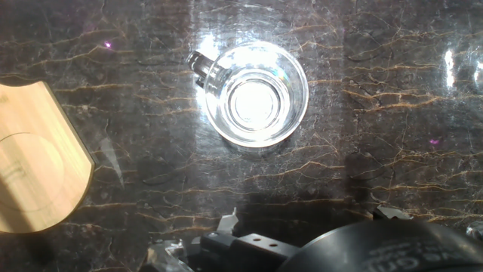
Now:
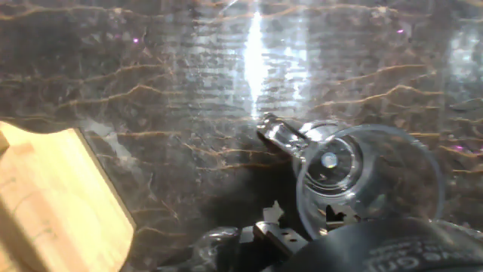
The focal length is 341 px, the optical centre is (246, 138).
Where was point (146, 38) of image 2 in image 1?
[104, 8]
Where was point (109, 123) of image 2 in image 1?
[73, 79]
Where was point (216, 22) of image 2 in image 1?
out of view
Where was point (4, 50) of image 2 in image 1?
out of view
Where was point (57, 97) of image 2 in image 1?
[30, 58]
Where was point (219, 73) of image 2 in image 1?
[163, 35]
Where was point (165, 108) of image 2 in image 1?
[119, 64]
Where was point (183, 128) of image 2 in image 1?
[133, 80]
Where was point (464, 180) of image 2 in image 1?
[364, 117]
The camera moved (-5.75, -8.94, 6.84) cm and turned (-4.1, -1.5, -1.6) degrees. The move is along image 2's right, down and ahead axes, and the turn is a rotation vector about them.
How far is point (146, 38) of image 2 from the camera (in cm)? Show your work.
Match in image 1: (104, 8)
Lens distortion: small
Corrected for the turn = (104, 8) rotated by (4.1, 1.5, 1.6) degrees = (114, -23)
Disparity in y = -23 - 38 = -61 px
Pixels from centre = -23 - 138 = -161 px
Depth = (focal length * move down - pixels from centre * move ahead) / disparity = (341 * (-8.94) - (-161) * 6.84) / (-61) = (-3048.54 - (-1101.24)) / (-61) = -1947.3 / (-61) = 31.9 cm
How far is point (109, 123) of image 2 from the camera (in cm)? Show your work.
Match in image 1: (73, 79)
Lens distortion: small
Corrected for the turn = (73, 79) rotated by (4.1, 1.5, 1.6) degrees = (84, 50)
Disparity in y = 50 - 123 = -73 px
Pixels from centre = 50 - 138 = -88 px
Depth = (focal length * move down - pixels from centre * move ahead) / disparity = (341 * (-8.94) - (-88) * 6.84) / (-73) = (-3048.54 - (-601.92)) / (-73) = -2446.62 / (-73) = 33.5 cm
